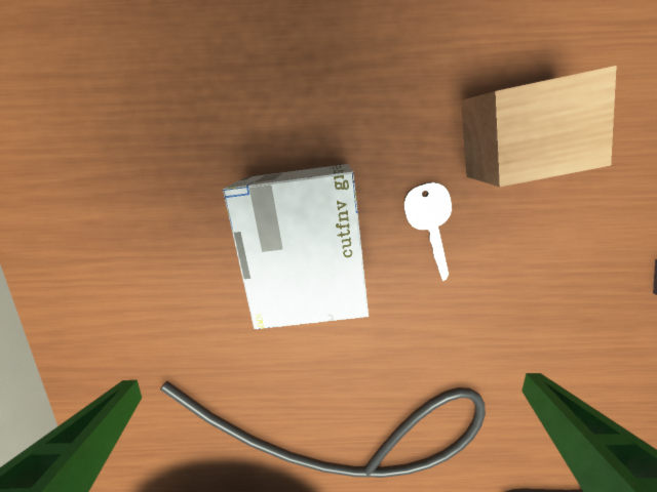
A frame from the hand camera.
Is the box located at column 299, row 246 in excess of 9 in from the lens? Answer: No
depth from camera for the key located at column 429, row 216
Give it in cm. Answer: Looks like 18.8 cm.
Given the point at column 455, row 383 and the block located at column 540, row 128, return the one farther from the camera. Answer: The point at column 455, row 383, I'd say.
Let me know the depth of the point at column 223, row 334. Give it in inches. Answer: 8.5 in or so.
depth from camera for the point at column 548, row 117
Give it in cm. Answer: Approximately 14.0 cm.
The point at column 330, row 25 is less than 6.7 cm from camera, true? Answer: No
